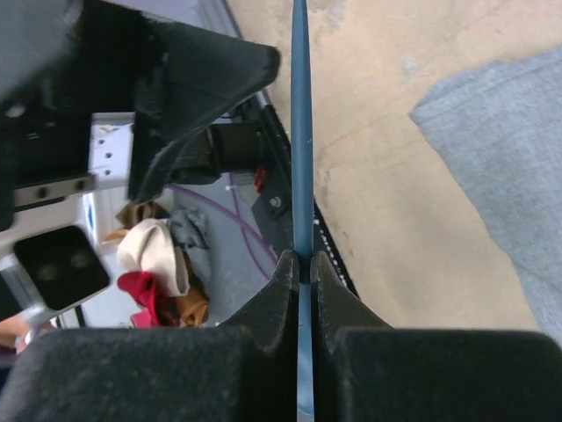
What is the depth value of the spot at pixel x=28, y=248 in inches? Answer: 7.9
What is the depth value of the spot at pixel x=461, y=40 in inches? Answer: 10.2
What is the depth value of the spot at pixel x=445, y=220 in inches? Answer: 11.5
What is the depth value of the spot at pixel x=450, y=231 in inches? Answer: 11.4
What is the depth value of the spot at pixel x=143, y=348 in inches? Answer: 1.3
What is the depth value of the spot at pixel x=409, y=23 in inches? Answer: 11.6
If I'm looking through this camera, how far away is the spot at pixel x=87, y=119 in inches? Answer: 7.8
